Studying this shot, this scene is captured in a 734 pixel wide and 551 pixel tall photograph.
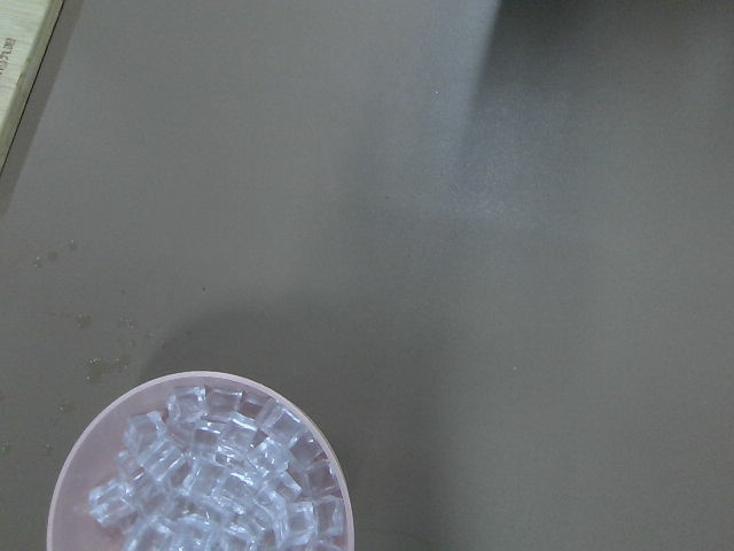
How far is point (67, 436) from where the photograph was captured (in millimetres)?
450

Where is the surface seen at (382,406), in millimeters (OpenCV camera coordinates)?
(11, 105, 419)

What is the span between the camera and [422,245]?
1.427 feet

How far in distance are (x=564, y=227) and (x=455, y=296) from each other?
102mm

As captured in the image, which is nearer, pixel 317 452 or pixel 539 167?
pixel 317 452

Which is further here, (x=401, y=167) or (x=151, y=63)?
(x=151, y=63)

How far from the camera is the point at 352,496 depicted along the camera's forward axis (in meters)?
0.412

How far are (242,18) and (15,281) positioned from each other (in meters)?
0.317

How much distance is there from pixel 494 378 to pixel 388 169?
0.192 m

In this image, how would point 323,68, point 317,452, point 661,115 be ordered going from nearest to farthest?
point 317,452 → point 661,115 → point 323,68

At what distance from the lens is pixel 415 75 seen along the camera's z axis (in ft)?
1.507

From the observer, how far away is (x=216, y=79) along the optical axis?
19.04 inches

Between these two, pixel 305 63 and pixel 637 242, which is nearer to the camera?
pixel 637 242

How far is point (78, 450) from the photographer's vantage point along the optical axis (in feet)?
1.139

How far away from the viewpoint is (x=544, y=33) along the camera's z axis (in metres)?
0.450

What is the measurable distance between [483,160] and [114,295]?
33.8 cm

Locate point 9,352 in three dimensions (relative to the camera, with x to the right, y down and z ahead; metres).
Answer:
(-0.318, 0.070, 0.469)

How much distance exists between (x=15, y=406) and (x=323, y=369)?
27.6cm

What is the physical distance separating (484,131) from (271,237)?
20.0 centimetres

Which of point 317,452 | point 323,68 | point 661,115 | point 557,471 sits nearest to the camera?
point 317,452

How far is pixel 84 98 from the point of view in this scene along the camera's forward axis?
49.9 cm

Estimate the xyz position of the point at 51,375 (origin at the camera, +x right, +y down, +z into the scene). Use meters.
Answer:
(-0.276, 0.089, 0.460)

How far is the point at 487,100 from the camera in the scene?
0.447 m
